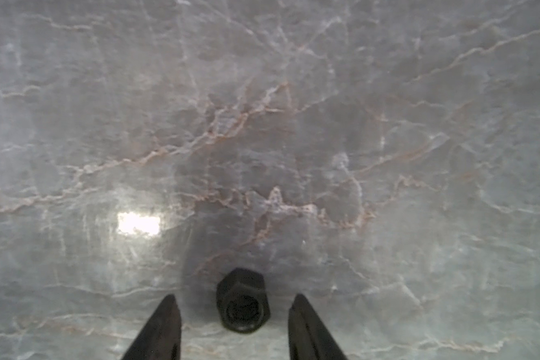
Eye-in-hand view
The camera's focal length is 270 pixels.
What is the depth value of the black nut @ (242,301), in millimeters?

Approximately 97 millimeters

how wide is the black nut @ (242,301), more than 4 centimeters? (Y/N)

N

